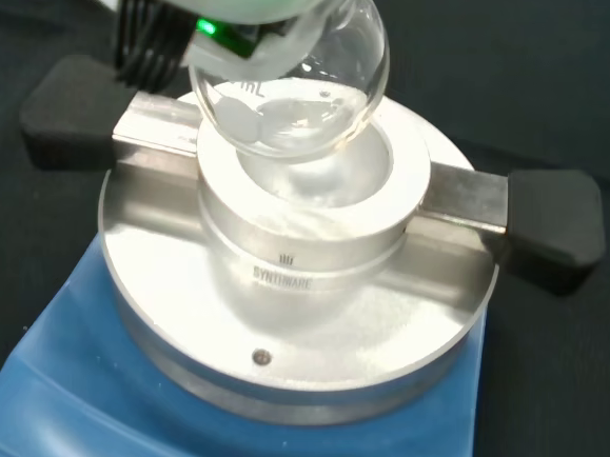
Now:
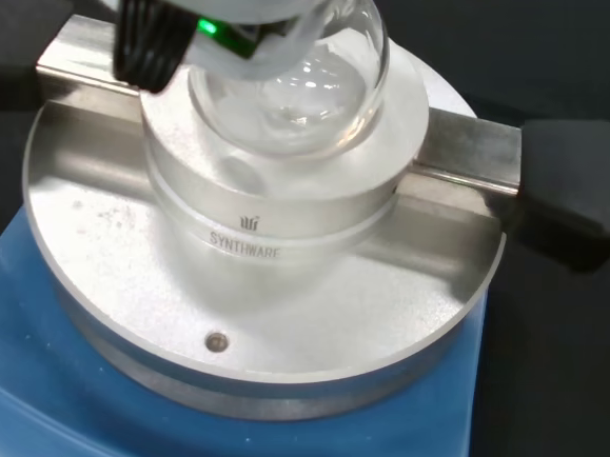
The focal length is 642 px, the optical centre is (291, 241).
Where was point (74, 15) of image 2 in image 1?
[138, 92]
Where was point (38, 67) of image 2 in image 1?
[114, 136]
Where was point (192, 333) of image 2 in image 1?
[241, 350]
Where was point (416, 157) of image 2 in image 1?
[421, 203]
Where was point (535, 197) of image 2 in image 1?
[520, 235]
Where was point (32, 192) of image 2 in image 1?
[106, 234]
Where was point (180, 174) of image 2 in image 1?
[230, 220]
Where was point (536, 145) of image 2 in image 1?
[520, 192]
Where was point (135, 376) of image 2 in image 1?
[191, 388]
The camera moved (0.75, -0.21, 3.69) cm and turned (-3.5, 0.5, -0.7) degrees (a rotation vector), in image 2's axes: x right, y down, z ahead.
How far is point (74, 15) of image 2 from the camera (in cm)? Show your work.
In image 1: (138, 92)
Lens distortion: small
With the camera's turn undone = (138, 92) rotated by (3.5, -0.5, 0.7) degrees = (132, 48)
Parallax in x = 132 − 74 = 58 px
Pixels from centre = 132 − 291 = -159 px
Depth = (focal length × move right − pixels from centre × move ahead) / parallax = (642 × 0.75 − (-159) × 3.69) / 58 = (481.5 − (-586.71)) / 58 = 1068.21 / 58 = 18.4 cm
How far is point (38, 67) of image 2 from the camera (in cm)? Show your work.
In image 1: (114, 136)
Lens distortion: small
With the camera's turn undone = (114, 136) rotated by (3.5, -0.5, 0.7) degrees = (107, 93)
Parallax in x = 107 − 38 = 69 px
Pixels from centre = 107 − 291 = -184 px
Depth = (focal length × move right − pixels from centre × move ahead) / parallax = (642 × 0.75 − (-184) × 3.69) / 69 = (481.5 − (-678.96)) / 69 = 1160.46 / 69 = 16.8 cm
